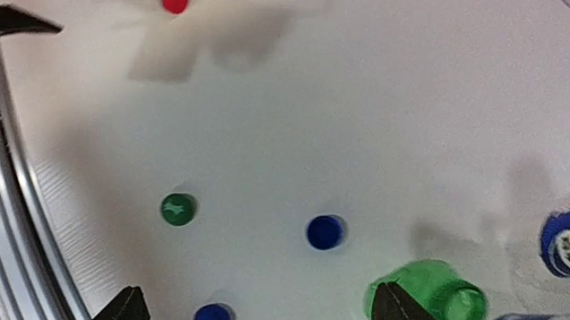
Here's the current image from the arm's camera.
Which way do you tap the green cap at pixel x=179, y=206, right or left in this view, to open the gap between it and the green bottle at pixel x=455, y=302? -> left
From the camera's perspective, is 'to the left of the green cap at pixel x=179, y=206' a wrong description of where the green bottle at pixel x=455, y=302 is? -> yes
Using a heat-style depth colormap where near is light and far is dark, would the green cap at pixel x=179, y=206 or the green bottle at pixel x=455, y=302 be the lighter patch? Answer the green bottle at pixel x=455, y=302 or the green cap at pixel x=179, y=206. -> the green bottle
